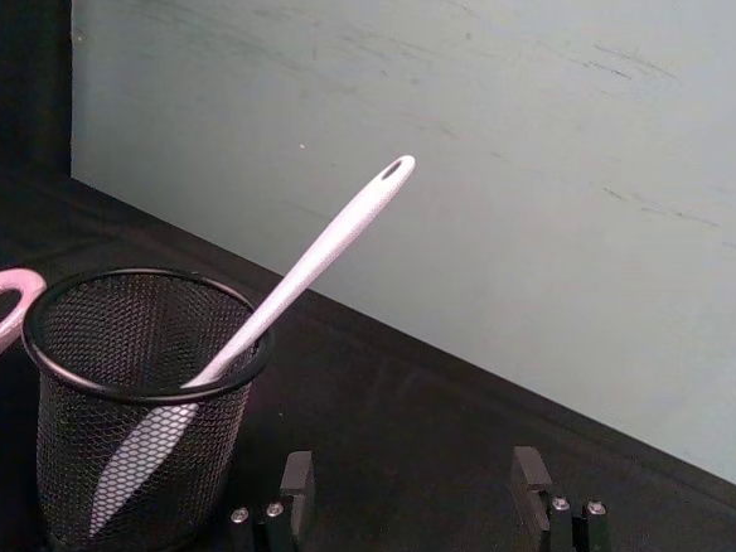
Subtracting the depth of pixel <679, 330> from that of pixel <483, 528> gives -375 mm.
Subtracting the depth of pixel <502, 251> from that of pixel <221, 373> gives -485 mm.
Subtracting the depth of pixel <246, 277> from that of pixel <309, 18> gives 240 mm.
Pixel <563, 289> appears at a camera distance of 687 mm.
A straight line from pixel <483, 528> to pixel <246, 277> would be 271 mm long.
